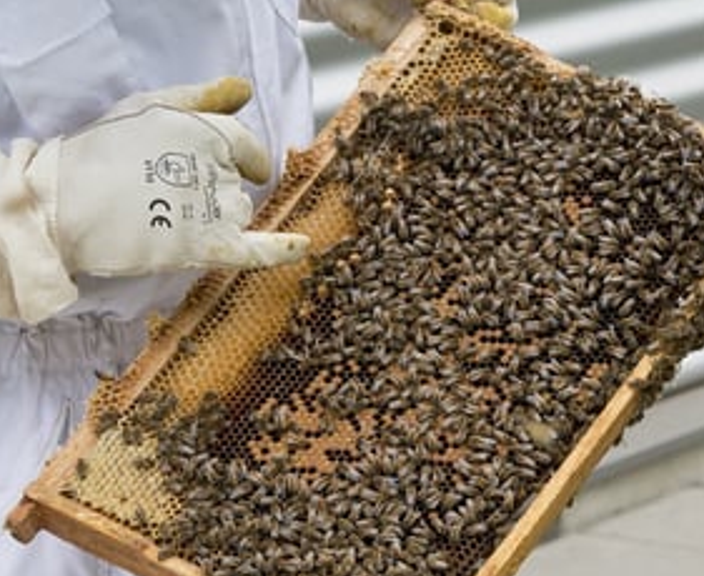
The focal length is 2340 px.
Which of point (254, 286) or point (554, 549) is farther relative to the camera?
point (554, 549)

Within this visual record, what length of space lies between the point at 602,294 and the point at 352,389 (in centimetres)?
31

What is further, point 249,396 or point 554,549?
point 554,549

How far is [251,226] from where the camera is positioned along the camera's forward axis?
9.09 ft

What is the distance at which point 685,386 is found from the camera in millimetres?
6718

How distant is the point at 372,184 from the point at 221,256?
0.30 m

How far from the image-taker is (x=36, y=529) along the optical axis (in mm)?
2581

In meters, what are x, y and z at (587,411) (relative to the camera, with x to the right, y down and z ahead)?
(0.27, 0.14, 2.66)

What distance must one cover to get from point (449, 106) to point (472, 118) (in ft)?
0.12

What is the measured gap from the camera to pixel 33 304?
99.2 inches

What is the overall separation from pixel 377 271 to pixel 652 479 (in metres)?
3.95

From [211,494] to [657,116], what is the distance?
2.38ft

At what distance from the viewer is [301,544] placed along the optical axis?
2.57 metres

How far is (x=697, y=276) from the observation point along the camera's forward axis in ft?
8.92

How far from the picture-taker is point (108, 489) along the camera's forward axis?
8.48 feet

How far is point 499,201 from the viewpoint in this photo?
111 inches

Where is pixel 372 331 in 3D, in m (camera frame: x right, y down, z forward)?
(0.02, 0.05, 2.72)

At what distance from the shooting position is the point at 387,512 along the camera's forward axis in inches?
103

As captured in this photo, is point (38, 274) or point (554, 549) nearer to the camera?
point (38, 274)

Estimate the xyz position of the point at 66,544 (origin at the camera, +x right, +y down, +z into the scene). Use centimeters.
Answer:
(-34, 30, 280)

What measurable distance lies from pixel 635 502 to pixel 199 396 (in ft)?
13.2
